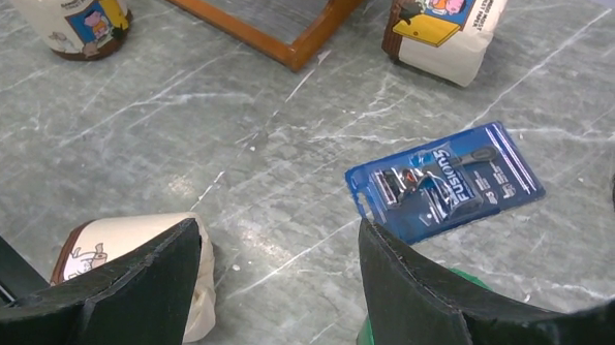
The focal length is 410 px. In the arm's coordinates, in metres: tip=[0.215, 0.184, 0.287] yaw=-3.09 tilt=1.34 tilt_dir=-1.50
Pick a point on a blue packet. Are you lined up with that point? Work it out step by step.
Blue packet: at (457, 180)
Where the gripper would land if lowered straight down: (311, 324)
Error right in the picture ≈ 0.154 m
Error up in the picture ≈ 0.138 m
Picture right, in the arm's axes = (cos(yaw), sin(yaw)) = (cos(-3.09), sin(-3.09)) = (-0.999, -0.052)
Picture up, in the arm's axes = (-sin(yaw), cos(yaw)) = (0.052, -0.999)
Move = error right × picture right + error up × picture up = 0.154 × (-0.999, -0.052) + 0.138 × (0.052, -0.999) = (-0.147, -0.146) m
New position = tip + move = (0.215, 0.184) + (-0.147, -0.146) = (0.068, 0.038) m
Length of the move = √((-0.147)² + (-0.146)²) = 0.207 m
Lined up (within 0.02 m)? 0.207 ≥ 0.02, so no
